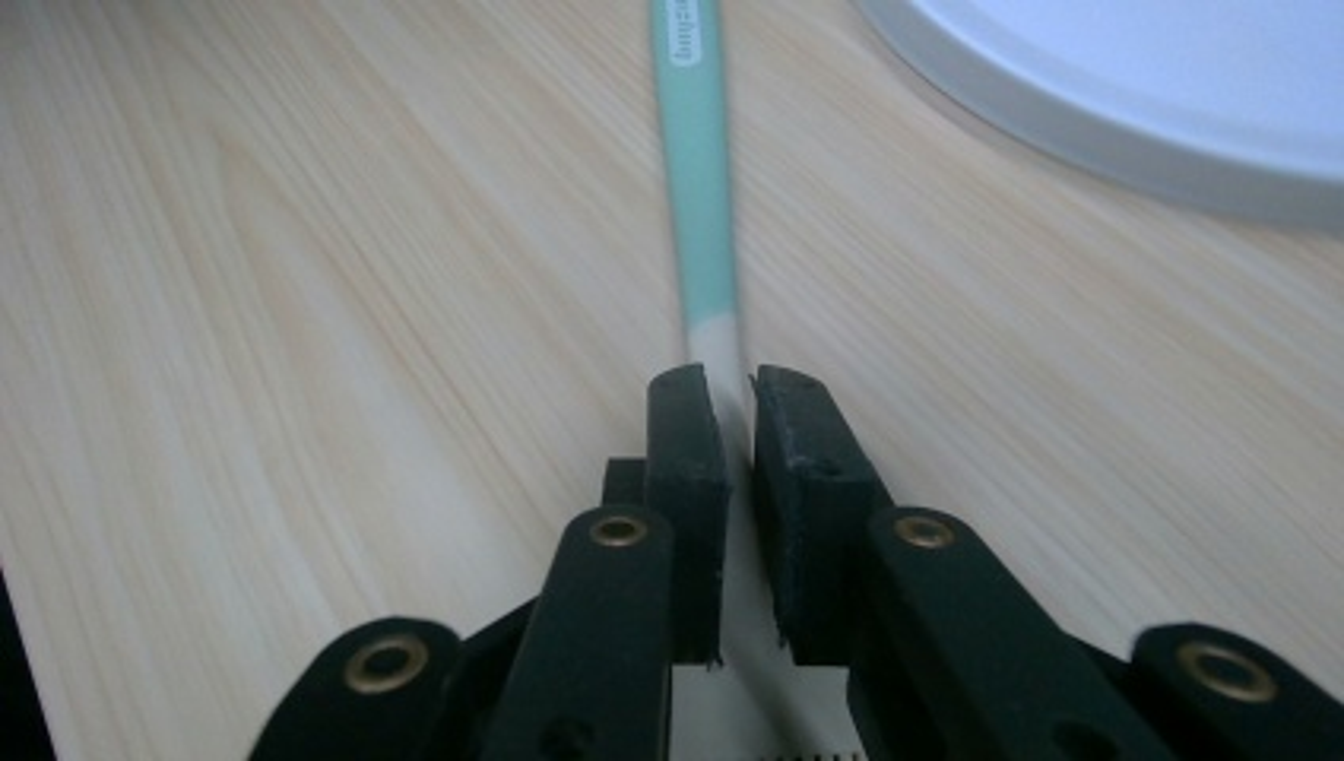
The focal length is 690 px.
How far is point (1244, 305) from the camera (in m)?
0.12
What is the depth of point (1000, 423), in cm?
11.5
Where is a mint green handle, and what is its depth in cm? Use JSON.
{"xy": [689, 55], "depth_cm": 15.3}
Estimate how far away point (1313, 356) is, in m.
0.12
